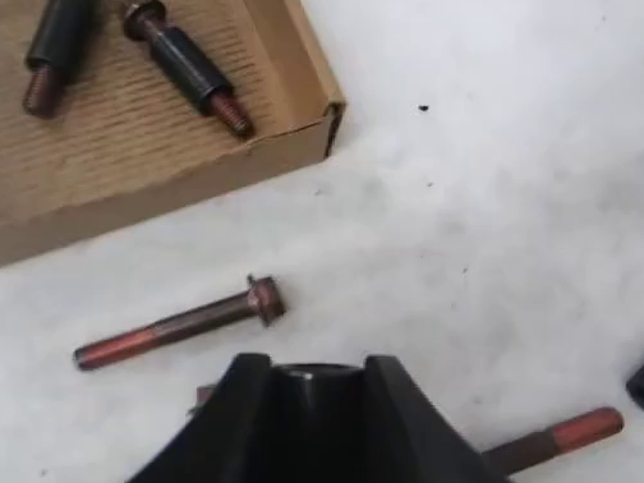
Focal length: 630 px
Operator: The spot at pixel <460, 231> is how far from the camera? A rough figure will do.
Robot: 25 cm
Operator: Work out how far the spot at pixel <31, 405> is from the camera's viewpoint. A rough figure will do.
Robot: 22 cm
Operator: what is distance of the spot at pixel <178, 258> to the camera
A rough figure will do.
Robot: 24 cm
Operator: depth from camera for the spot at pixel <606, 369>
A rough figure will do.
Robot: 24 cm
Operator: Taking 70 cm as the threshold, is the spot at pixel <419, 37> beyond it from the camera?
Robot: no
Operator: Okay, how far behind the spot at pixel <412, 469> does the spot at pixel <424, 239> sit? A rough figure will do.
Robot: 17 cm
